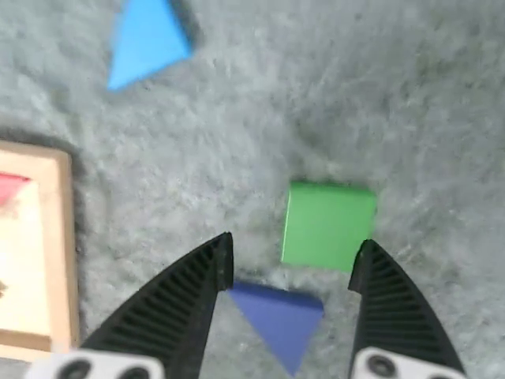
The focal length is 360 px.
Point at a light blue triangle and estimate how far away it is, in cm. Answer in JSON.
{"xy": [147, 39], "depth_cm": 12.2}
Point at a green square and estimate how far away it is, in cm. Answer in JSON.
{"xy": [328, 224], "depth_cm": 15.1}
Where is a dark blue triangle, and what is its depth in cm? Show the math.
Pixel: (278, 318)
Edge pixels: (258, 333), (308, 295)
Size in pixels = √((308 − 258)² + (333 − 295)²) = 63 px
Real size ≈ 3.3 cm
Distance = focal length × real size / size in pixels = 360 × 3.3 / 63 = 18.9 cm
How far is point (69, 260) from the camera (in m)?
0.167
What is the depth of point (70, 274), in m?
0.170
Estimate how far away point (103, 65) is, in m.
0.135
